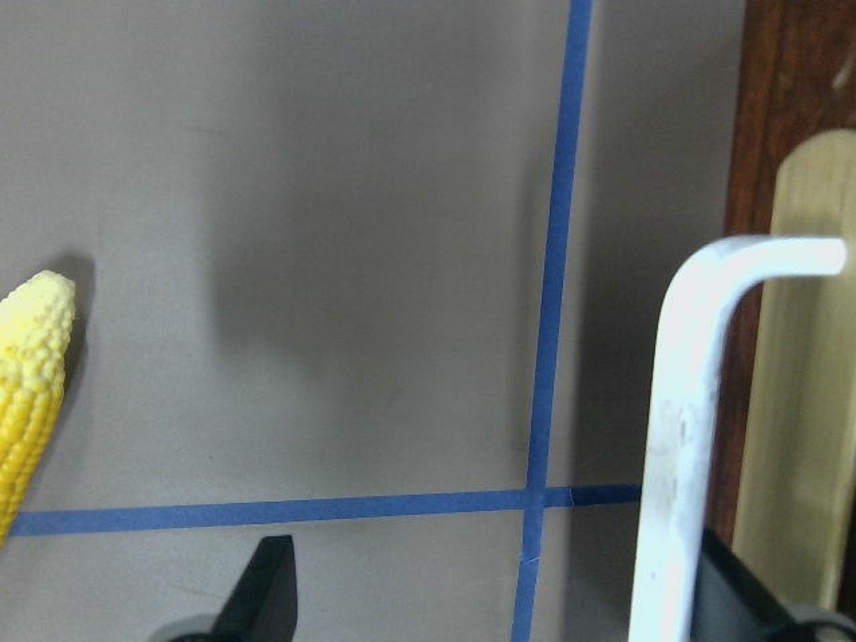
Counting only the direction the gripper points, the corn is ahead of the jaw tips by 1.9 inches.
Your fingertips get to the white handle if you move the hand 1.9 inches to the right, 2.6 inches up and 0.6 inches back.
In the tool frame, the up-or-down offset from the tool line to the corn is 2.2 inches up.
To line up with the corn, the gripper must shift left.
